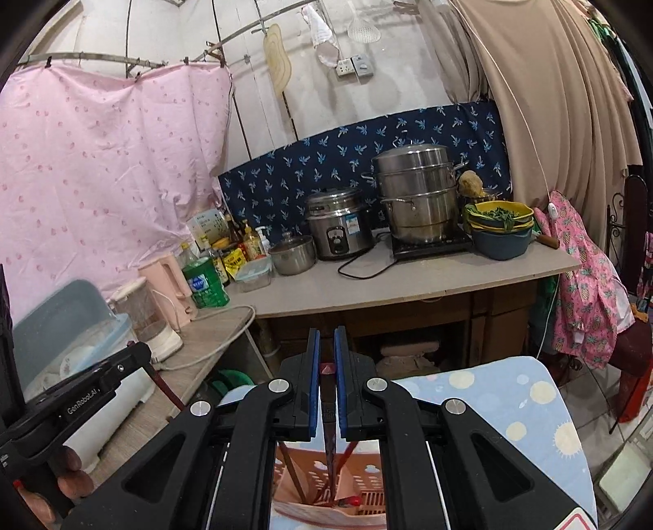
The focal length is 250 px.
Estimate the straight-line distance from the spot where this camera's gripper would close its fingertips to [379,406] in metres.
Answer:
0.062

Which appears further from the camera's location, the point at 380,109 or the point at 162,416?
the point at 380,109

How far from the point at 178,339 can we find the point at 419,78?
1.468 metres

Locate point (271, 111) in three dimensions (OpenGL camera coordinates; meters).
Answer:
(-0.295, 0.853, -1.101)

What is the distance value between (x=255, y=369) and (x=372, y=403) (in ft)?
2.847

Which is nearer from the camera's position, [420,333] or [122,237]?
[122,237]

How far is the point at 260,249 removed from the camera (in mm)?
1162

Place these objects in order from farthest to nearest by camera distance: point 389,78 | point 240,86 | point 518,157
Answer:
point 240,86 → point 389,78 → point 518,157

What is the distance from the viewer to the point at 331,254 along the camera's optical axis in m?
0.970

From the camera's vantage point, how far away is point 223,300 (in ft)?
2.848

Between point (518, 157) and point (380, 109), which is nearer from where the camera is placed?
point (518, 157)

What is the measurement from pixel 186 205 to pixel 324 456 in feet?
3.834

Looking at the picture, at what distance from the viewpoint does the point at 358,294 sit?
0.720 meters

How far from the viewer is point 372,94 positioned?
98.8 centimetres

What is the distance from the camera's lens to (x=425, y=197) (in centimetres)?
72.2

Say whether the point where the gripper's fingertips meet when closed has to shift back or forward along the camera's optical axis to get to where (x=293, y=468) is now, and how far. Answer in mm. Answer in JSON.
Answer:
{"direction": "forward", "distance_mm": 89}

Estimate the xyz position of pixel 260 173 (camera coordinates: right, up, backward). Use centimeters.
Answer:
(-33.5, 50.5, -116.3)

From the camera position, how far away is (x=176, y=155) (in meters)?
0.899

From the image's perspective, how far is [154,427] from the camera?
349 millimetres

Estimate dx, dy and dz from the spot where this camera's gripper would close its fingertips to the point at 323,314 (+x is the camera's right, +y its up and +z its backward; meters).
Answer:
(-0.017, -0.099, -0.709)

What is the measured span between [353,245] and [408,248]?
0.220 meters

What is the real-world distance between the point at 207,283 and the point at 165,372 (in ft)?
1.209

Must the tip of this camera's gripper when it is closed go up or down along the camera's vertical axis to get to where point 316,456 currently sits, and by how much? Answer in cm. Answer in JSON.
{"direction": "down", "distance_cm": 15.5}

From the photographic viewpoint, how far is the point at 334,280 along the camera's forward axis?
0.845 meters

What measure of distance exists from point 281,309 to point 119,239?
2.060 ft

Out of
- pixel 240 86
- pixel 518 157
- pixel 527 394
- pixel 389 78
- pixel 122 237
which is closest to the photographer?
pixel 527 394

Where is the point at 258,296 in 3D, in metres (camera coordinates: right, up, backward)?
(-0.248, -0.080, -0.880)
